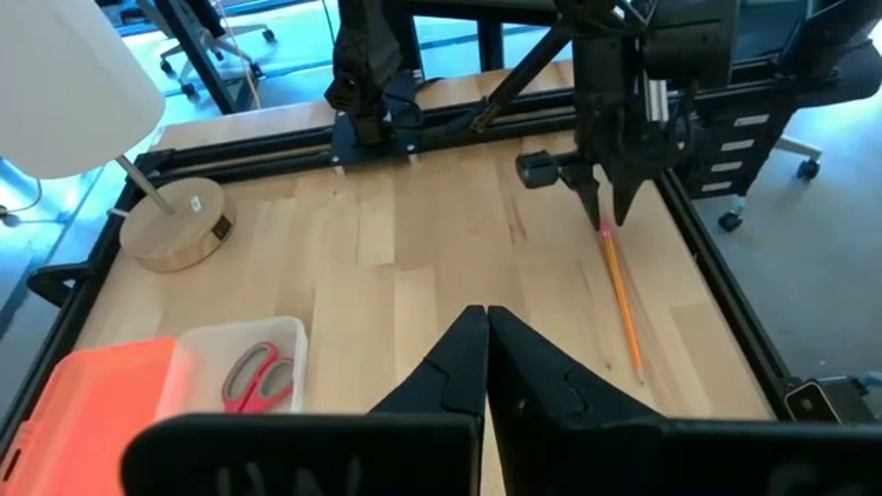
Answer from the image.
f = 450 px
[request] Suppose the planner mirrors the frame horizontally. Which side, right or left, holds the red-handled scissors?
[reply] Right.
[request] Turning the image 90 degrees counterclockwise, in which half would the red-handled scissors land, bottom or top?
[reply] Bottom.
